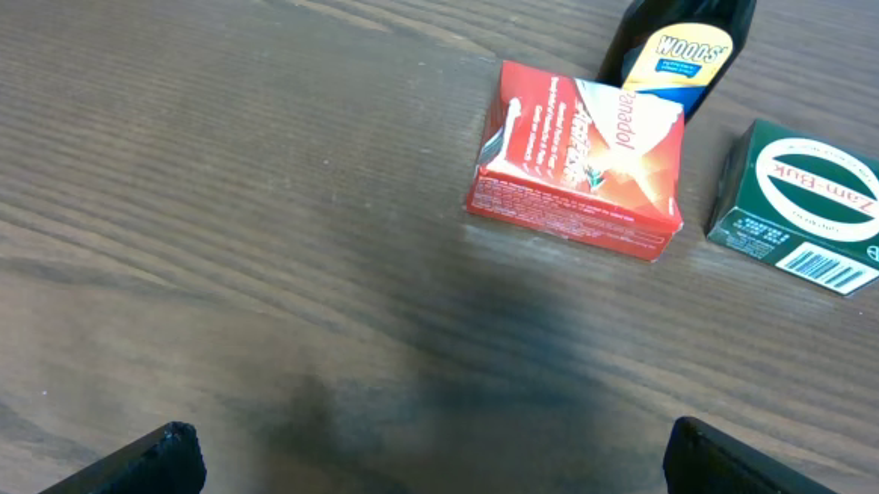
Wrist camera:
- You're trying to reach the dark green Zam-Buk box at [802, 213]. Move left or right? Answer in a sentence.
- Relative to the gripper, the dark green Zam-Buk box at [802, 213] is on the right.
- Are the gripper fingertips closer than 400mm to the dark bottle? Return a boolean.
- true
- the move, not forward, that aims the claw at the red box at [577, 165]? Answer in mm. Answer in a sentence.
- To point right at the red box at [577, 165], I need to shift 64mm right and 24mm up.
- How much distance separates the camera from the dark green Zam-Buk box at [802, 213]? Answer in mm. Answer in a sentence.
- Measured from the camera, the dark green Zam-Buk box at [802, 213] is 205mm away.
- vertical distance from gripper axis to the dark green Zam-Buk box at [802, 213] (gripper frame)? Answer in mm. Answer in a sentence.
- To bring the jaws onto the dark green Zam-Buk box at [802, 213] vertically in the wrist view, the gripper should travel 4mm up.
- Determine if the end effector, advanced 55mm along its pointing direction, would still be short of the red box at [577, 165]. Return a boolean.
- true
